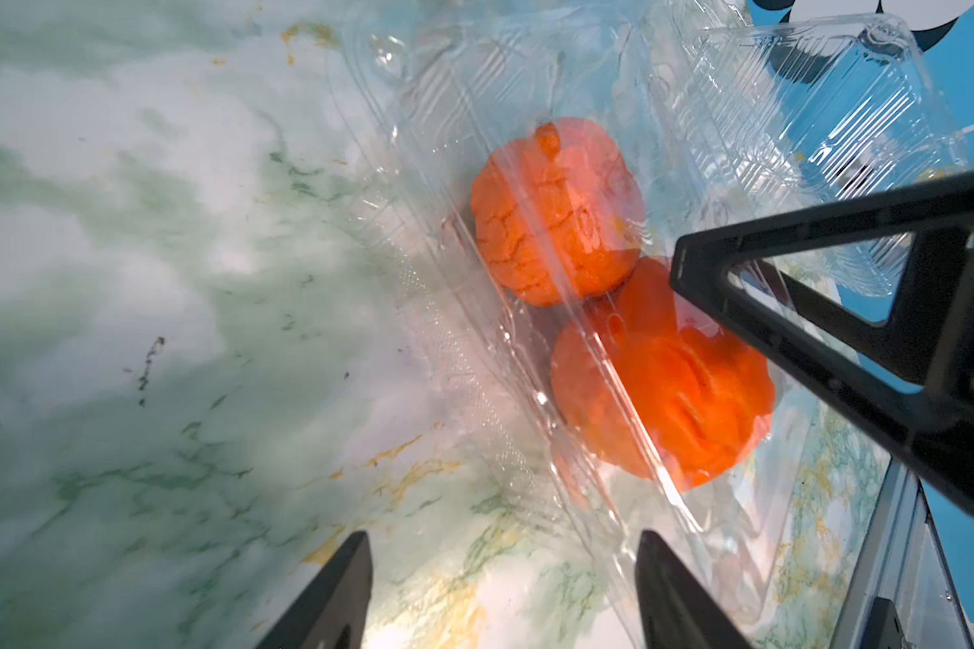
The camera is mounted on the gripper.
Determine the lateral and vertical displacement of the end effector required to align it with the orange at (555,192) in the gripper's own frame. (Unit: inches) Move 0.8 in right and 2.2 in up.
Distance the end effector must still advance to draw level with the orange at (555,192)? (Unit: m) Looks like 0.080 m.
